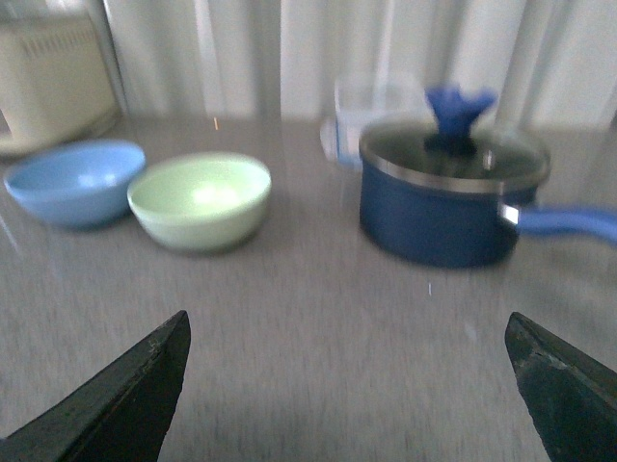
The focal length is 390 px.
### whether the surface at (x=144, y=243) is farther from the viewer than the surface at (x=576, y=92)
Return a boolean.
False

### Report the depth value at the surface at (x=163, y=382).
About 8.5cm

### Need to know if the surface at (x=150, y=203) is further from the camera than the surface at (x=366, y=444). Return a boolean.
True

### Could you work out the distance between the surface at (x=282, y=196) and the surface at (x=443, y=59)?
About 47.2cm

